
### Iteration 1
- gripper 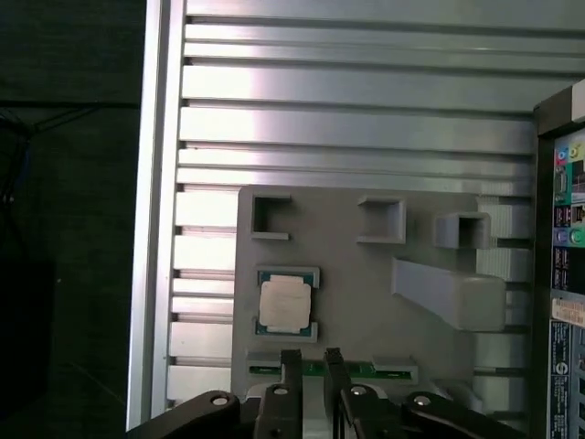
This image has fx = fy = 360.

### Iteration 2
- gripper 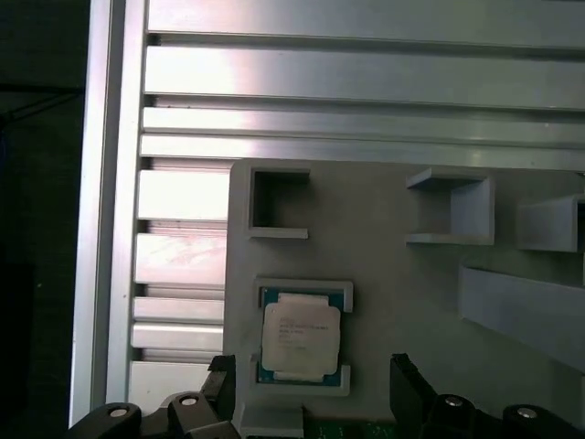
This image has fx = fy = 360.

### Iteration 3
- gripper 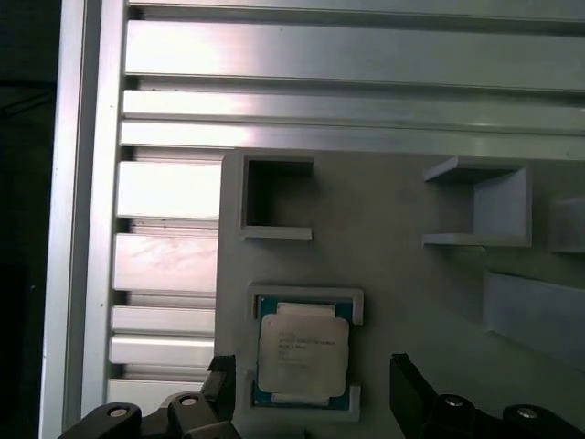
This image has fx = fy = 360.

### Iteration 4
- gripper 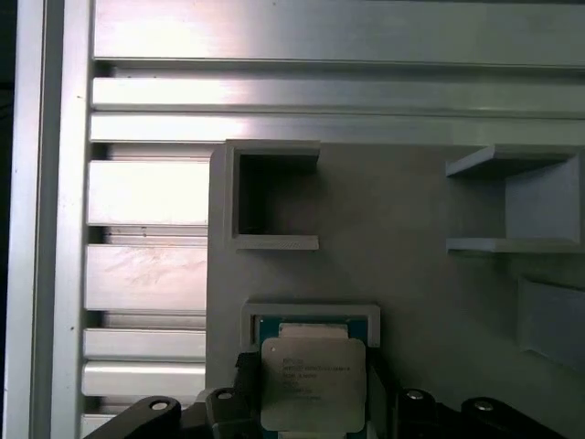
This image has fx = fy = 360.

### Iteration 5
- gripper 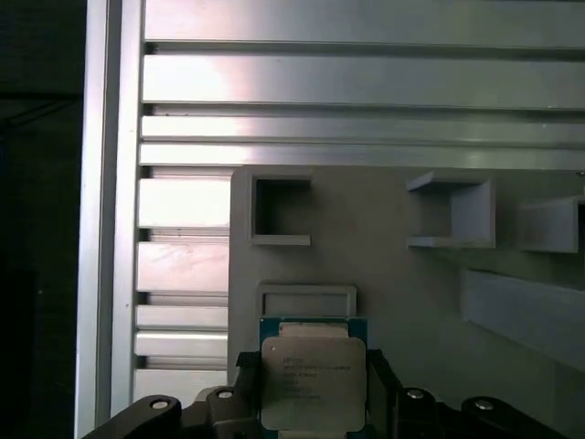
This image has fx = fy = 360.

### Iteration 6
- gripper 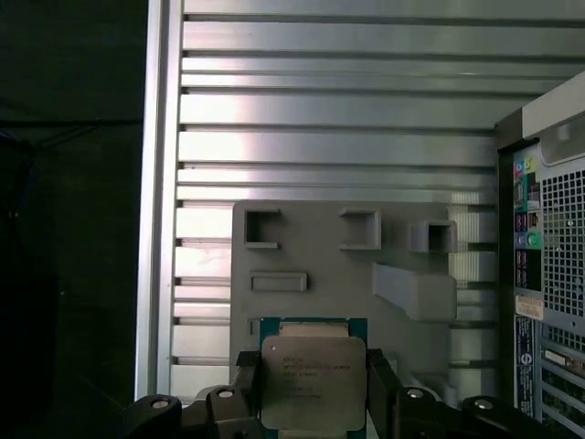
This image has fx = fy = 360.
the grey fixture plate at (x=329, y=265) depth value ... 14.4 inches
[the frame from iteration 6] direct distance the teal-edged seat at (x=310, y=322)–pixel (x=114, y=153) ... 49.6 inches
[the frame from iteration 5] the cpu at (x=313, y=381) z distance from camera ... 5.7 inches
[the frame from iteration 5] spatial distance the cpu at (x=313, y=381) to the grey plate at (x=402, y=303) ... 3.8 inches
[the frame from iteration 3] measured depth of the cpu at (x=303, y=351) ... 6.9 inches
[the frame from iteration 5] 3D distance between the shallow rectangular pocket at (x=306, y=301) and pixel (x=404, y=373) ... 3.0 inches
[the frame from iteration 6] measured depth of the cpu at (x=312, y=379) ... 5.8 inches
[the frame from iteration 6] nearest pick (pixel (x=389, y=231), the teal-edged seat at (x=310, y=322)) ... the teal-edged seat at (x=310, y=322)
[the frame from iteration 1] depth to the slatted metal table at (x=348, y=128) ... 13.3 inches
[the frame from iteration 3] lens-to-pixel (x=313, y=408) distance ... 7.0 inches
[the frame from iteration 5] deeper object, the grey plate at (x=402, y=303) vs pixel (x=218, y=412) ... the grey plate at (x=402, y=303)
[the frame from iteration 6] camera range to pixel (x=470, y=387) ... 14.4 inches
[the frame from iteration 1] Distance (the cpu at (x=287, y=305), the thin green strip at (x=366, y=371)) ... 3.4 inches
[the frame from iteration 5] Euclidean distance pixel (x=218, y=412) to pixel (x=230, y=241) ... 5.1 inches
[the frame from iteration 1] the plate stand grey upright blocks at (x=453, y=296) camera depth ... 7.5 inches
